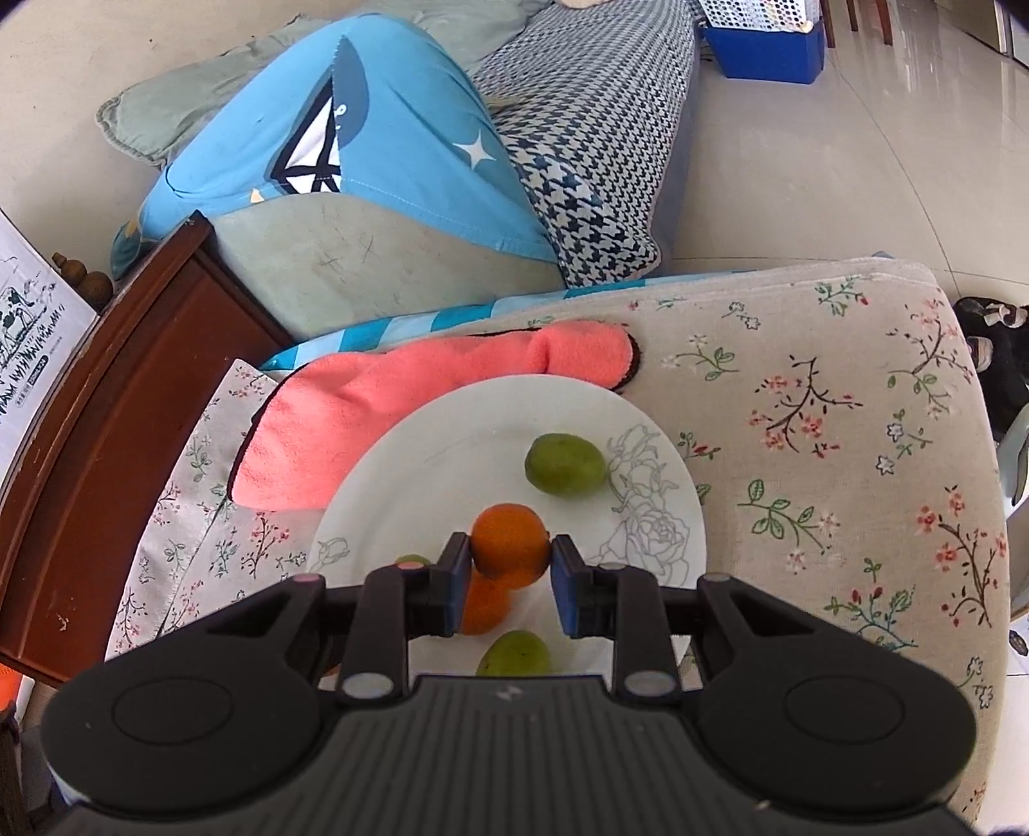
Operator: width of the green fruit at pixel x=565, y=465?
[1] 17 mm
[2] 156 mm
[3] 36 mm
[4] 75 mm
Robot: [3]
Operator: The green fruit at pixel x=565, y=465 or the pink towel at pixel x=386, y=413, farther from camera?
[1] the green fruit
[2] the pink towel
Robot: [2]
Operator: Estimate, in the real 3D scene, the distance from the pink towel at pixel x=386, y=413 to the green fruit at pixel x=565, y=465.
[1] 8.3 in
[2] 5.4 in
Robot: [2]
